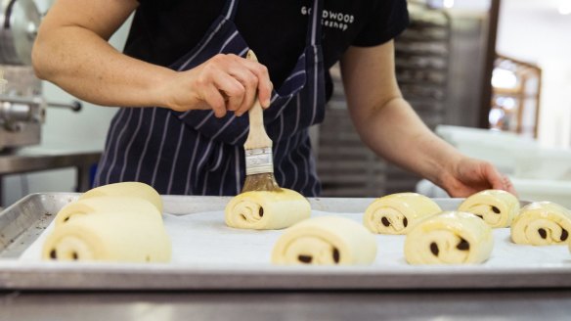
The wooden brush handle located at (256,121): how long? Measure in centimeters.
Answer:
13.6 cm
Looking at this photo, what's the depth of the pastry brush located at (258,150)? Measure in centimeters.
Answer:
131.3 cm
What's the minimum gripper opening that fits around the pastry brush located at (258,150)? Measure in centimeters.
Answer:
3.7 cm
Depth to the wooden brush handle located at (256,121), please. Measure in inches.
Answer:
50.5 in
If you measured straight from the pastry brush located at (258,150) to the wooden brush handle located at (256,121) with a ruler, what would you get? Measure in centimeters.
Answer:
4.9 cm
